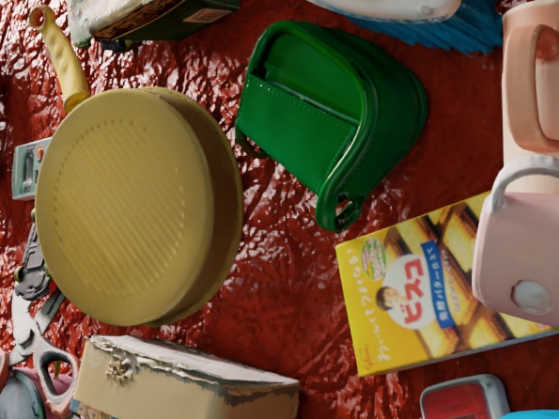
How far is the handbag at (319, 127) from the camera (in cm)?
60.1
